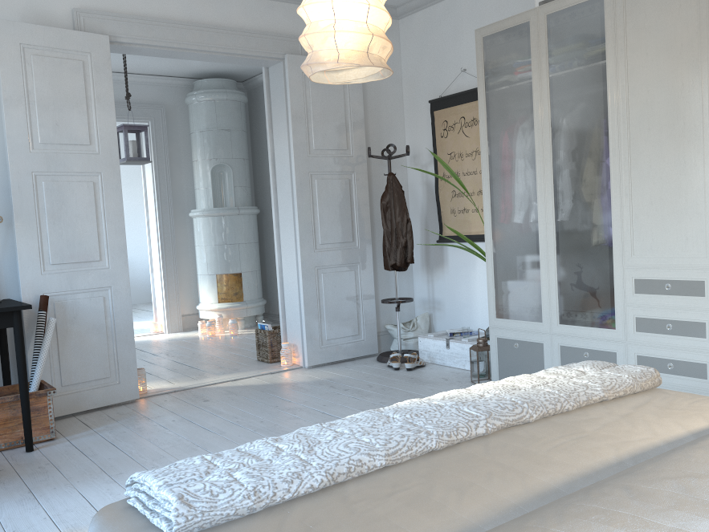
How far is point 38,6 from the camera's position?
4.39 m

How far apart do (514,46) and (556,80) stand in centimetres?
85

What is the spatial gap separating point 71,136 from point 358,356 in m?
2.64

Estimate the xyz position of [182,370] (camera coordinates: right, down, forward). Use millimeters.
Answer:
(-1365, 831, 5690)

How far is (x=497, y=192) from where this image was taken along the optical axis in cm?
684

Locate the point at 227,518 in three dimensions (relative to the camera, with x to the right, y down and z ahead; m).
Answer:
(-0.22, 0.45, 1.25)

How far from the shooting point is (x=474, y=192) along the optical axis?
5.33m

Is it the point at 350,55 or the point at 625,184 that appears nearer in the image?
the point at 350,55

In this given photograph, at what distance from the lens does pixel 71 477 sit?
3241 millimetres

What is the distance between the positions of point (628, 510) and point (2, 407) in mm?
3526

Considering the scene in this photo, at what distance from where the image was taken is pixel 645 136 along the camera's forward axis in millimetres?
3365

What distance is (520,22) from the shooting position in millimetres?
3934

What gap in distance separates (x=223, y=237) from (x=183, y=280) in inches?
31.2

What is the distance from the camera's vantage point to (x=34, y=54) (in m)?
4.25

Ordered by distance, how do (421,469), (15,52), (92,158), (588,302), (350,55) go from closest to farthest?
(421,469), (350,55), (15,52), (92,158), (588,302)

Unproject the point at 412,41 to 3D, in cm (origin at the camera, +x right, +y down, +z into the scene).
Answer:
(47, -184, 583)

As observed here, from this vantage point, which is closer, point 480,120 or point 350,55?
point 350,55

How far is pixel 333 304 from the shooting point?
18.1 ft

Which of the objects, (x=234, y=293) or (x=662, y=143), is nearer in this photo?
(x=662, y=143)

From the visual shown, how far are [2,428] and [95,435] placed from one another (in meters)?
0.46

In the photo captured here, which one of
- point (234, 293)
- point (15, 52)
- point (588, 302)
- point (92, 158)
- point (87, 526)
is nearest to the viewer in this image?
point (87, 526)

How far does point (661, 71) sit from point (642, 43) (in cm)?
17

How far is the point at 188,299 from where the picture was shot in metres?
8.11
